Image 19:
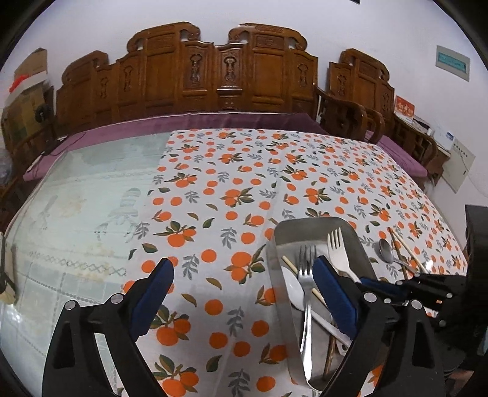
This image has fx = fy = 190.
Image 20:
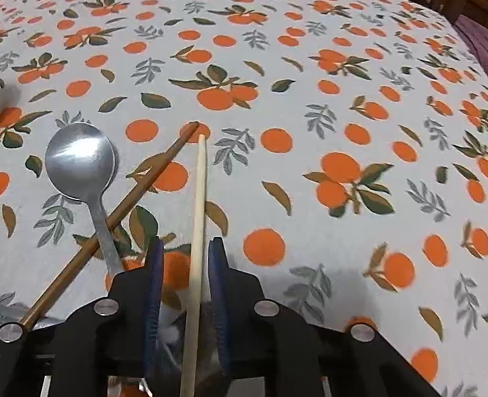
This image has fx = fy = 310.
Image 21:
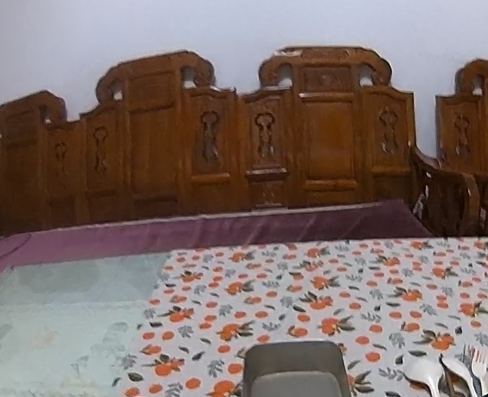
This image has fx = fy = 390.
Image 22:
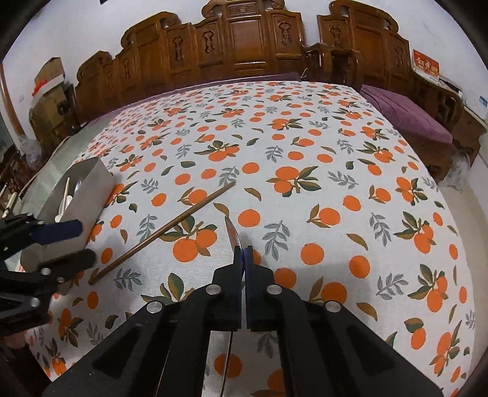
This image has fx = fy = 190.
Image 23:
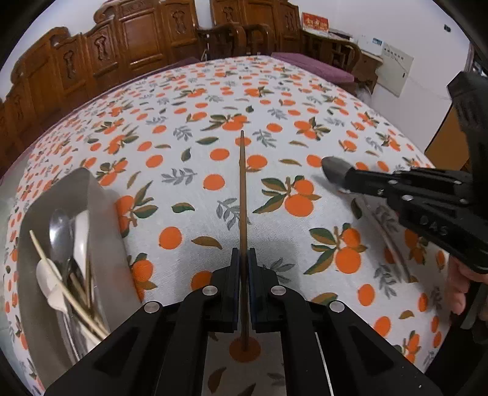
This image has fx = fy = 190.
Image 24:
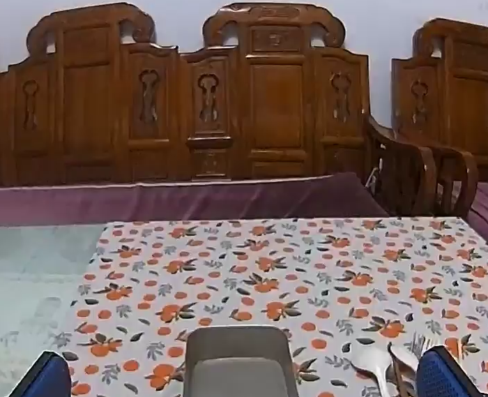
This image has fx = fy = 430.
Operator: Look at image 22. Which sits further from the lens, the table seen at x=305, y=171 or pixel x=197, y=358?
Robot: I'd go with the table seen at x=305, y=171.
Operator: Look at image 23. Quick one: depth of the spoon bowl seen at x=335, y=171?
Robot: 15.4 cm.
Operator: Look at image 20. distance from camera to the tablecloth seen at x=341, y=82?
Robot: Maybe 24.5 cm.
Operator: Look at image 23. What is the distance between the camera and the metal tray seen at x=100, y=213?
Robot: The depth is 11.7 cm.
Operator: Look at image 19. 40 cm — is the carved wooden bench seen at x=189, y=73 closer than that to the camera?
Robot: No
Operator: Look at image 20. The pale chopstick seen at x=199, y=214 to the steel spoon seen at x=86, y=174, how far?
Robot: About 6.7 cm apart.
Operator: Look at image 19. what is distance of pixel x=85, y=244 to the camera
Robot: It's about 24.2 cm away.
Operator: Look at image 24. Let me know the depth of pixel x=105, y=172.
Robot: Pixel x=105, y=172 sits about 155.2 cm away.
